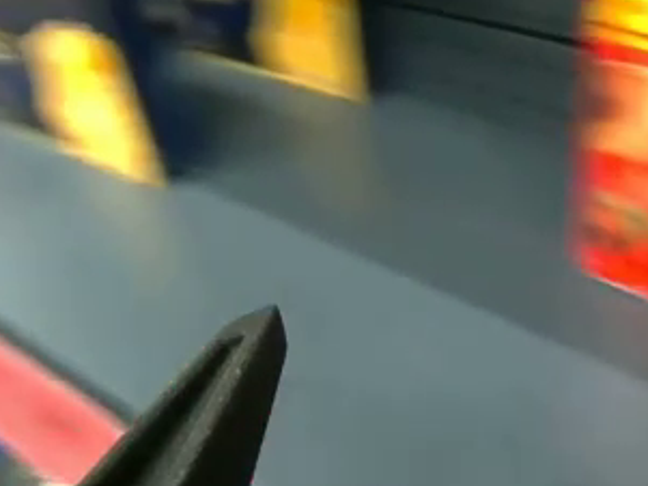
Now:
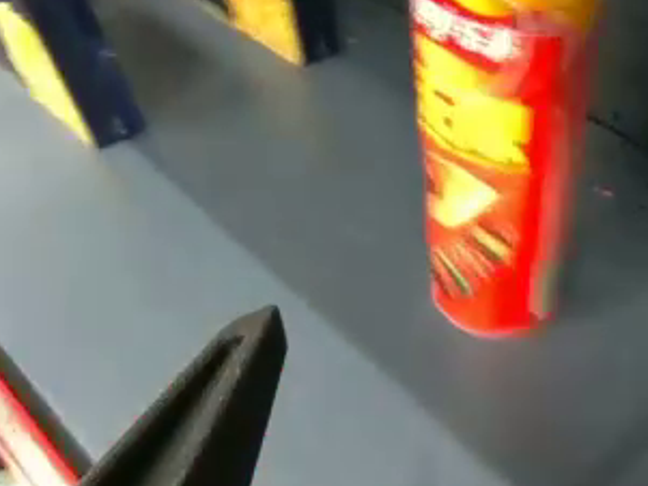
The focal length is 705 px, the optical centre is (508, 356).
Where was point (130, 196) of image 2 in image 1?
[205, 225]
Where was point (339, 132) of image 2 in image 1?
[411, 148]
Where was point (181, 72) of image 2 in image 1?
[227, 124]
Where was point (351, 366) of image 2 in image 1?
[515, 342]
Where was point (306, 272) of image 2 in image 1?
[426, 266]
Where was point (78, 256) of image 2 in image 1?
[162, 284]
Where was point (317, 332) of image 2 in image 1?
[462, 316]
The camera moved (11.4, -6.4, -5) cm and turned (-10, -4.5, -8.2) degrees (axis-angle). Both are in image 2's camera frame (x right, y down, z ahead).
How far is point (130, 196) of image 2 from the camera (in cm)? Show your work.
Match in image 1: (205, 225)
Lens distortion: small
Corrected for the turn = (205, 225) rotated by (10, 4.5, 8.2) degrees = (285, 58)
Parallax in x = 285 - 130 = 155 px
Pixels from centre = 285 - 508 = -223 px
Depth = (focal length * move right - pixels from centre * move ahead) / parallax = (705 * 11.4 - (-223) * (-5)) / 155 = (8037 - 1115) / 155 = 6922 / 155 = 44.7 cm
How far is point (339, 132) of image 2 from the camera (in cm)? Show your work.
Match in image 1: (411, 148)
Lens distortion: small
Corrected for the turn = (411, 148) rotated by (10, 4.5, 8.2) degrees = (504, -1)
Parallax in x = 504 - 339 = 165 px
Pixels from centre = 504 - 508 = -4 px
Depth = (focal length * move right - pixels from centre * move ahead) / parallax = (705 * 11.4 - (-4) * (-5)) / 165 = (8037 - 20) / 165 = 8017 / 165 = 48.6 cm
